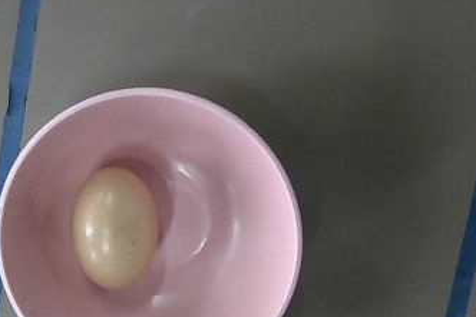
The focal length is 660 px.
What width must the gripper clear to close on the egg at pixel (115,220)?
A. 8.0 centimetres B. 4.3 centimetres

B.

